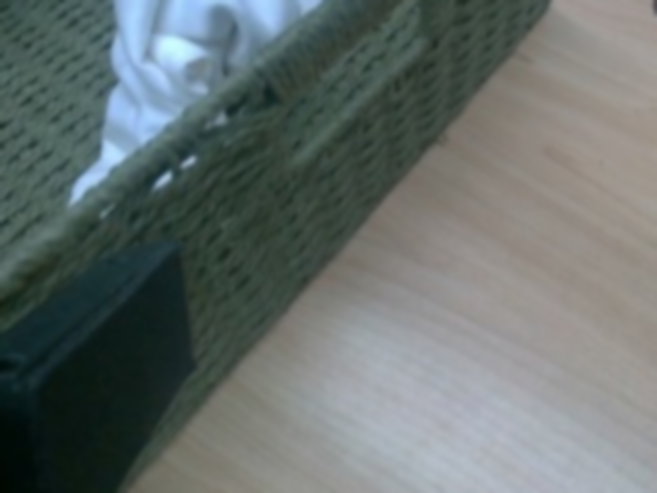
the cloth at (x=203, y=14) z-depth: 0.230 m.
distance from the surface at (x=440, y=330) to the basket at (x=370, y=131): 0.088 m.
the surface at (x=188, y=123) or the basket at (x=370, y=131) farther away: The basket at (x=370, y=131).
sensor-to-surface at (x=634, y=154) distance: 0.274 m.
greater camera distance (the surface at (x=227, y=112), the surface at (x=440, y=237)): The surface at (x=440, y=237).
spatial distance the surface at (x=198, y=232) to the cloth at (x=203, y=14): 0.109 m.
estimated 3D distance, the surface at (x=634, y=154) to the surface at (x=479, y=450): 0.172 m.
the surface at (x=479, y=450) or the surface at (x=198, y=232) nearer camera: The surface at (x=198, y=232).
